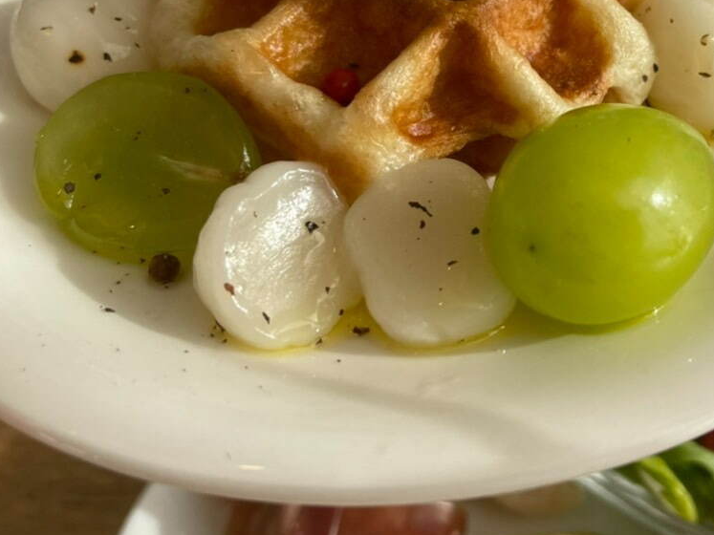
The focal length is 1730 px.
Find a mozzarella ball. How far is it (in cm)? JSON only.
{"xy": [276, 257], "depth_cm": 20.7}
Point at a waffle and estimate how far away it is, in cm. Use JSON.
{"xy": [406, 35], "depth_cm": 23.3}
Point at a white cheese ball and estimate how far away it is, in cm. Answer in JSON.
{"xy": [427, 254], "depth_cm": 20.8}
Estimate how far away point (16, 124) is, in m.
0.229
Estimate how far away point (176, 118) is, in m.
0.219
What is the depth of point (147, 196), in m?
0.216
